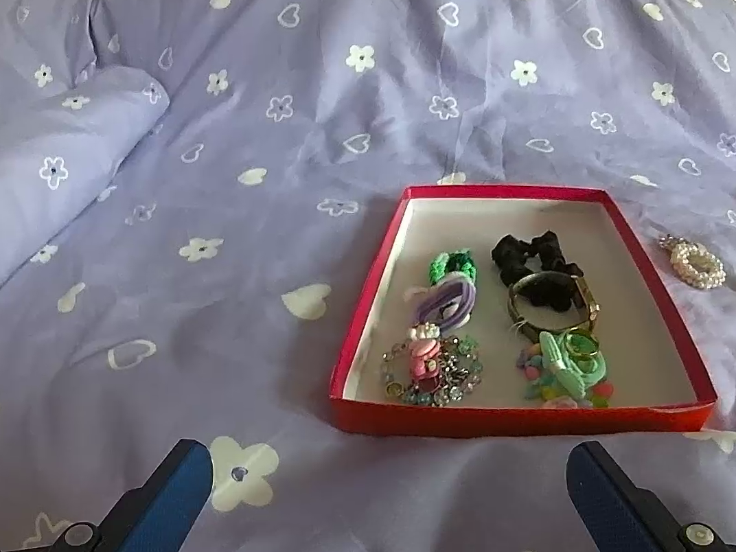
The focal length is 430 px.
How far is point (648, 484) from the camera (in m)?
0.142
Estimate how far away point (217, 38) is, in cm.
52.4
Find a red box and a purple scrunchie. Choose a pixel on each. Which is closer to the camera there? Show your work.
Red box: pixel (658, 375), depth: about 22.6 cm
Purple scrunchie: pixel (461, 291), depth: about 27.3 cm
Compare the depths: 22.6 < 27.3
Closer: red box
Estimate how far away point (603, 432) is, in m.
0.188
